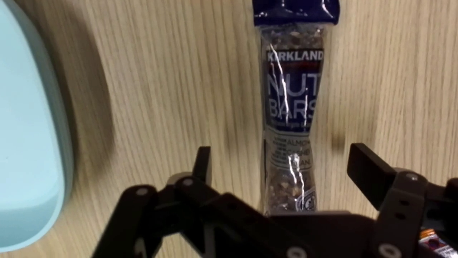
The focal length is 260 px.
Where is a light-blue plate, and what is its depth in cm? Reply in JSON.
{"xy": [29, 118], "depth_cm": 17.9}
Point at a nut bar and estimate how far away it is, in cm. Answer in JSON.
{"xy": [291, 97], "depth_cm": 14.4}
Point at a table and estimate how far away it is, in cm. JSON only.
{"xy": [168, 79], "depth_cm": 16.7}
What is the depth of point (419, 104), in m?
0.17
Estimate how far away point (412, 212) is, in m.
0.09
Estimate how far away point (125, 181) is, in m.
0.19
